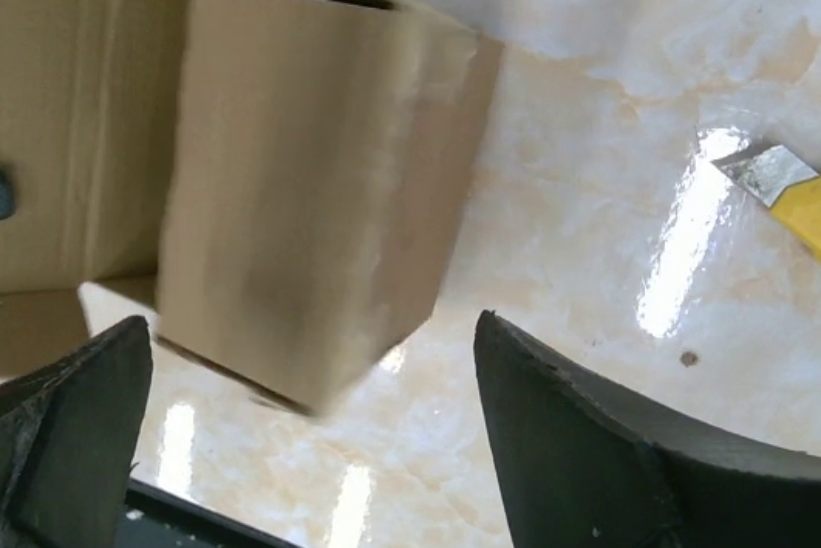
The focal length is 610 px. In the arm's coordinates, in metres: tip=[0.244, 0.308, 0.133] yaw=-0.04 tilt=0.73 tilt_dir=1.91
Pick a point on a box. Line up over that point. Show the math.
Box: at (336, 99)
Going straight down, the gripper lands at: (328, 314)
Offset right in the picture ~ 0.002 m
Offset up in the picture ~ 0.054 m
Picture right, in the arm's axes = (cos(yaw), sin(yaw)) = (cos(-0.04), sin(-0.04)) = (0.999, -0.040)
Picture up, in the arm's axes = (-sin(yaw), cos(yaw)) = (0.040, 0.999)
Move = offset right * picture right + offset up * picture up = 0.002 * (0.999, -0.040) + 0.054 * (0.040, 0.999) = (0.004, 0.054) m
Goal = tip + move = (0.244, 0.308) + (0.004, 0.054) = (0.248, 0.362) m
Length of the move = sqrt(0.004**2 + 0.054**2) = 0.054 m
Already lined up (within 0.02 m)? 0.054 >= 0.02, so no
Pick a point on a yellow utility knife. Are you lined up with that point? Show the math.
Yellow utility knife: at (772, 174)
Going straight down, the gripper lands at: (328, 314)
Offset right in the picture ~ 0.133 m
Offset up in the picture ~ 0.033 m
Picture right, in the arm's axes = (cos(yaw), sin(yaw)) = (cos(-0.04), sin(-0.04)) = (0.999, -0.040)
Picture up, in the arm's axes = (-sin(yaw), cos(yaw)) = (0.040, 0.999)
Move = offset right * picture right + offset up * picture up = 0.133 * (0.999, -0.040) + 0.033 * (0.040, 0.999) = (0.134, 0.028) m
Goal = tip + move = (0.244, 0.308) + (0.134, 0.028) = (0.378, 0.336) m
Length of the move = sqrt(0.134**2 + 0.028**2) = 0.137 m
Lined up (within 0.02 m)? 0.137 >= 0.02, so no
